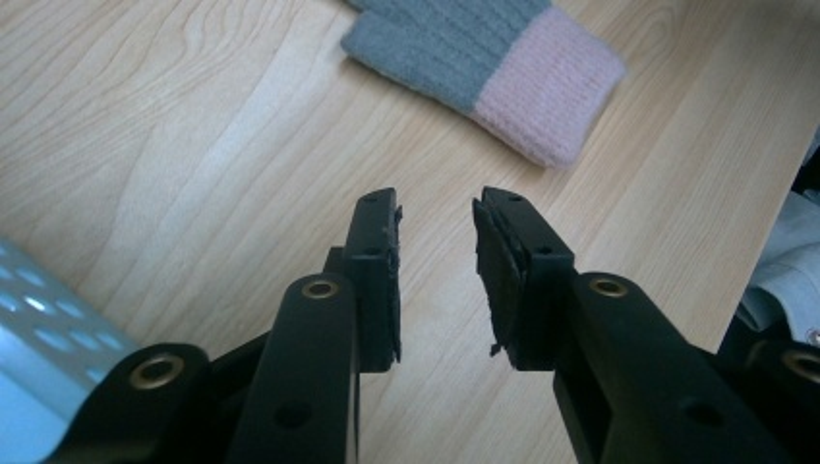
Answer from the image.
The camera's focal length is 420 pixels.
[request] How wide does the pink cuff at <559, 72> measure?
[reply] 5.4cm
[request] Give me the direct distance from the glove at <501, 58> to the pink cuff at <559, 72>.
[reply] 3.0cm
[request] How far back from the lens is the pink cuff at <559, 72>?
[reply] 20.7cm
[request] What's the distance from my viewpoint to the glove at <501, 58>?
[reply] 20.3cm
